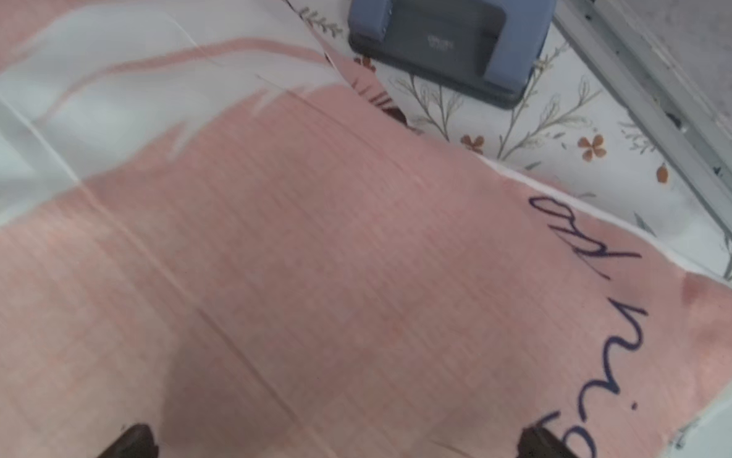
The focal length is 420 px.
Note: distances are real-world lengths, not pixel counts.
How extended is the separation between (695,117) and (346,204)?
272 millimetres

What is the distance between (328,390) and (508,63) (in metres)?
0.18

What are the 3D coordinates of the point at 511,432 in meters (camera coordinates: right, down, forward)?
(0.039, 0.051, 0.118)

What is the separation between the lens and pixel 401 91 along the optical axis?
0.815ft

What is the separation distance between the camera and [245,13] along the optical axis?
0.483 ft

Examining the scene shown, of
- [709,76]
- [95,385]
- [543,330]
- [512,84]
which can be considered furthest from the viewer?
[709,76]

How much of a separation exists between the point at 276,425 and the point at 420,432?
0.123ft

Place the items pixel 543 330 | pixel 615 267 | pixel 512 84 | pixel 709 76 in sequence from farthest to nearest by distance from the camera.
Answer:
pixel 709 76, pixel 512 84, pixel 615 267, pixel 543 330

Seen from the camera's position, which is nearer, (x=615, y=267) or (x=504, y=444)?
(x=504, y=444)

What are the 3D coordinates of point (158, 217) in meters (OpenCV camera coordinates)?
(-0.055, -0.003, 0.107)

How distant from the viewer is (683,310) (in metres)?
0.15

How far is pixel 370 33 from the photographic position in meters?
0.23

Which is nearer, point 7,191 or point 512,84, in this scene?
point 7,191

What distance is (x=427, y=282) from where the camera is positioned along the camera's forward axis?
0.12m

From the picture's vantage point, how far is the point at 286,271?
0.11 m

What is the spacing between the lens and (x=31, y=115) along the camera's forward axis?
10.8 centimetres

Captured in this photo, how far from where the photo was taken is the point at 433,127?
24.4 centimetres

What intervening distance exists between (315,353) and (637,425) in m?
0.10

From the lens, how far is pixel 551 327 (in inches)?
4.90

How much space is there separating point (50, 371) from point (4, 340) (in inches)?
0.58

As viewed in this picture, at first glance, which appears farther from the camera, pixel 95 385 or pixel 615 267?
pixel 615 267

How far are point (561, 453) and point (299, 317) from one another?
0.209 feet

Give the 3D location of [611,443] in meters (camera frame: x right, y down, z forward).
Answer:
(0.073, 0.060, 0.131)
